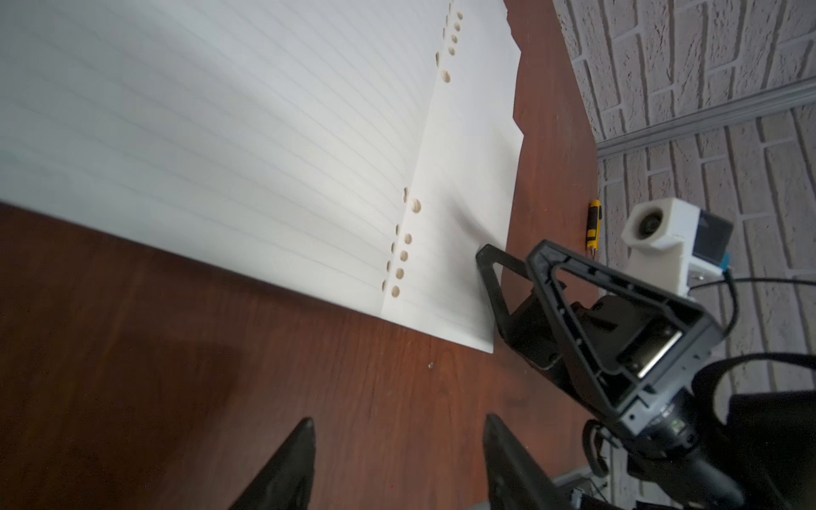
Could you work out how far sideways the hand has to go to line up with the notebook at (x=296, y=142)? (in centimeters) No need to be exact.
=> left: 5 centimeters
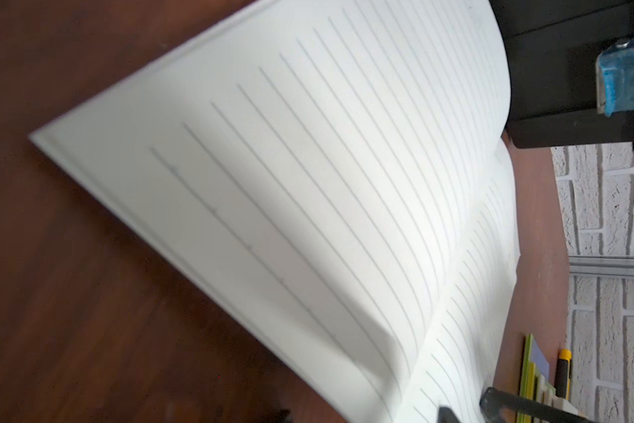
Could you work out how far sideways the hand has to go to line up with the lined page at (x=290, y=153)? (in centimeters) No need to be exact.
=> left: 2 centimeters
